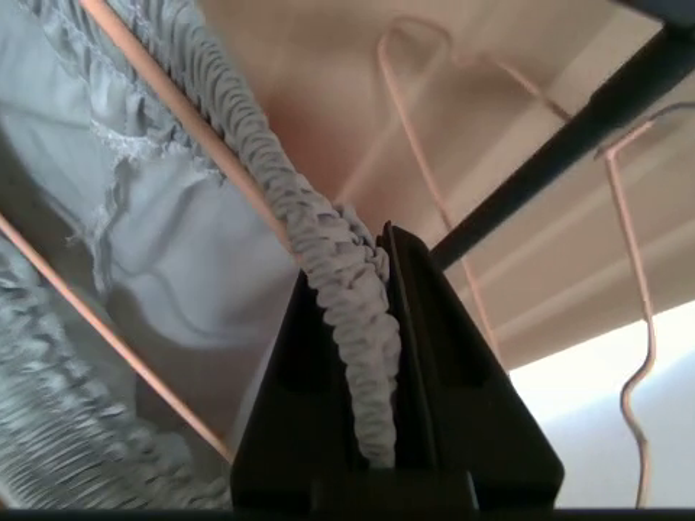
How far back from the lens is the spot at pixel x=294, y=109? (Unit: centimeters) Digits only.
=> 51.8
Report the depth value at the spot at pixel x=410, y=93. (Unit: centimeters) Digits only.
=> 50.7
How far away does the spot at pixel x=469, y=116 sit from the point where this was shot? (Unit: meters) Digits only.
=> 0.549
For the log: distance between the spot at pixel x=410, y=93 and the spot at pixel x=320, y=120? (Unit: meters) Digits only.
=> 0.105
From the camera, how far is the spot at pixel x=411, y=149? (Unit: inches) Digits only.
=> 23.0
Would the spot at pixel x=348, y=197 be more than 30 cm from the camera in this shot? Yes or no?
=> Yes
